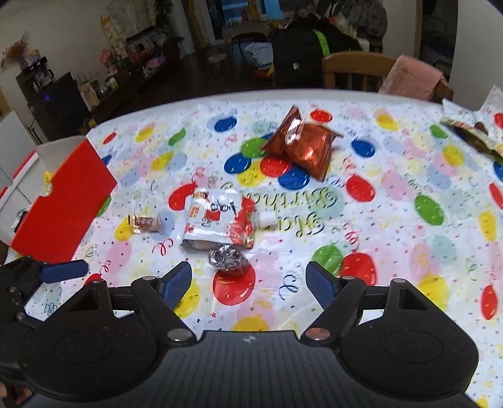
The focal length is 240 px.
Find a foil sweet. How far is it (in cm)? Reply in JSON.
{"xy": [228, 260], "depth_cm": 21.7}
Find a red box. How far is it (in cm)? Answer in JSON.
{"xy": [59, 207], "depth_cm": 26.1}
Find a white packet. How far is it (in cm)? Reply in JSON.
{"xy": [219, 220], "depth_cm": 25.0}
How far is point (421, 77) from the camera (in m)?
0.476
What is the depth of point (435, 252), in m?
0.197
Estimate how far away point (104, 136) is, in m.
0.514
